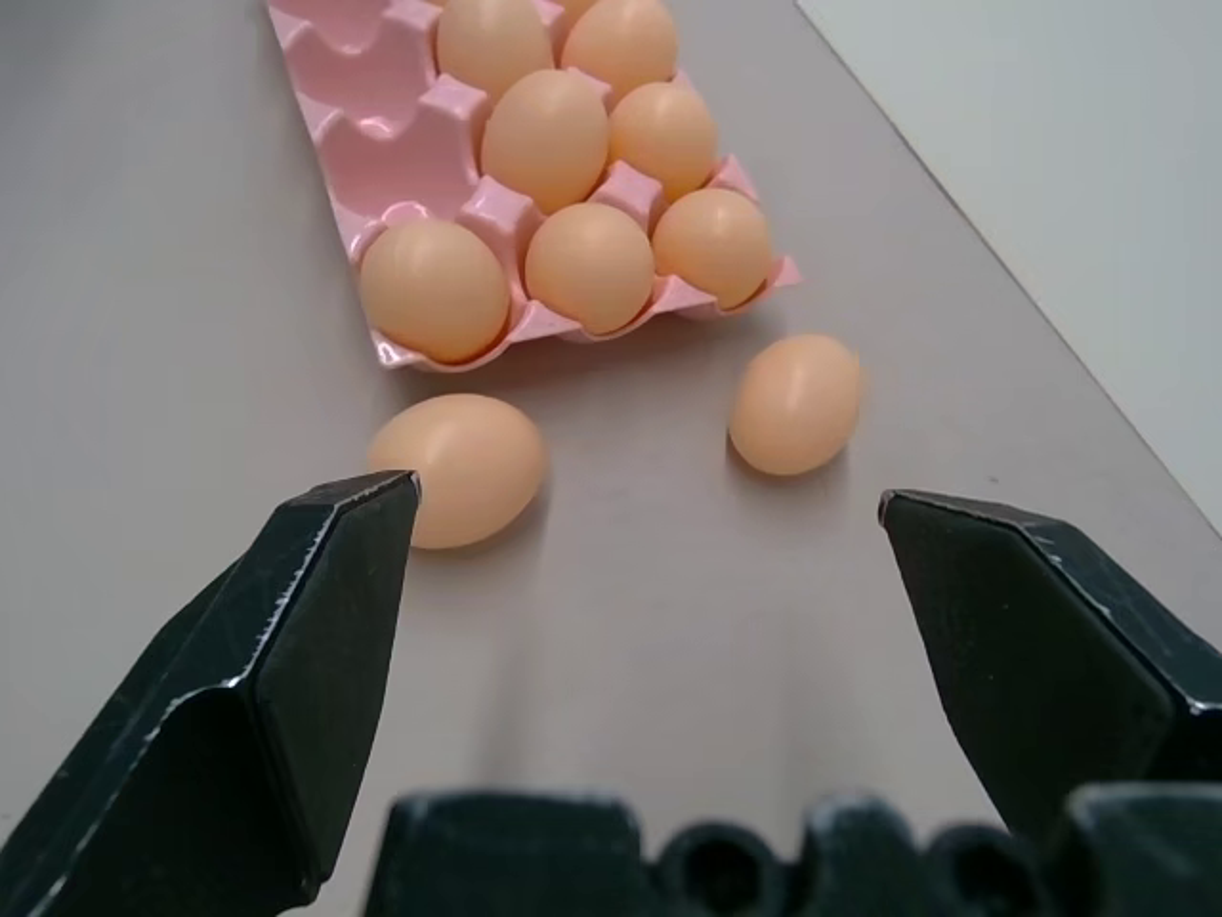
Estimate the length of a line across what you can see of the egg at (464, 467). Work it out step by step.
True span ≈ 3.7 cm
Edges: (426, 400), (499, 530)
Apparent span = √((499 − 426)² + (530 − 400)²) = 149 px
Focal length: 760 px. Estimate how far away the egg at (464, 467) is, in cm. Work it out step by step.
Distance from the camera = focal length × true span ÷ apparent span = 760 × 3.7 ÷ 149 = 18.9 cm
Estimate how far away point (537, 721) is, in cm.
17.8
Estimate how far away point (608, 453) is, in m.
0.22
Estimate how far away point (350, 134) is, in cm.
23.2
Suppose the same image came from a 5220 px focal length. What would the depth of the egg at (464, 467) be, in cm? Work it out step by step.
Distance from the camera = focal length × true span ÷ apparent span = 5220 × 3.7 ÷ 149 = 129.6 cm
